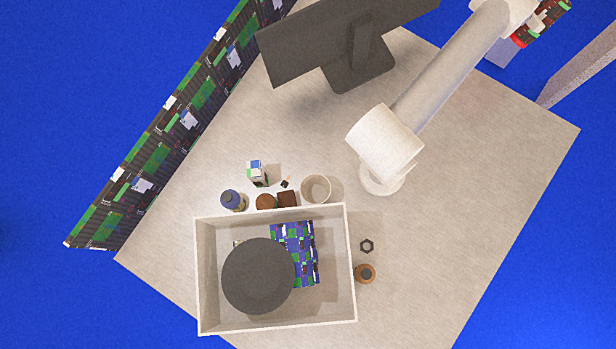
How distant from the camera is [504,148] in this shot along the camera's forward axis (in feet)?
4.918

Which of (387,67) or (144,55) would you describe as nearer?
(387,67)

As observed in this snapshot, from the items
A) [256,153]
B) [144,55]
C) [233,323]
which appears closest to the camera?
[233,323]

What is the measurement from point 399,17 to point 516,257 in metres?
1.349

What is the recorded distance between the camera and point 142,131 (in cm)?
245.0

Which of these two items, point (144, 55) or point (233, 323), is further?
point (144, 55)

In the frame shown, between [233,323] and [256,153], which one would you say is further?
[256,153]

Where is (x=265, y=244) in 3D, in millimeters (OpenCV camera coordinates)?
(-113, 187, 1317)

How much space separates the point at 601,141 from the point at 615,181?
19.6 centimetres

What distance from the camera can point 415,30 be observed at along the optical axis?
8.112 feet

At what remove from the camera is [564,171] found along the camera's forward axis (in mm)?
2299

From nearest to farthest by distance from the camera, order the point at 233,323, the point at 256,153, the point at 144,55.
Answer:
the point at 233,323, the point at 256,153, the point at 144,55

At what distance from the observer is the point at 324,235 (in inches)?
58.13

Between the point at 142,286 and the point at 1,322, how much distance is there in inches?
27.03

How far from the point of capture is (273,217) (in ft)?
4.660

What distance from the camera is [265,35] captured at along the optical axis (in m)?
1.162

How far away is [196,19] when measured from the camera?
254.9cm

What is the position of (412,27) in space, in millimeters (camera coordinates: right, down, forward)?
(523, -739, 2476)

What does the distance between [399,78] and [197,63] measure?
62.6 centimetres

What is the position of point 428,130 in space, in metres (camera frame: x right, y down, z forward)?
(0.371, -0.136, 1.523)

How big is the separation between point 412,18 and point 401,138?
2.291ft

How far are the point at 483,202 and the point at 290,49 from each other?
72.5cm

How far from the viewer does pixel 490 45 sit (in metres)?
1.101
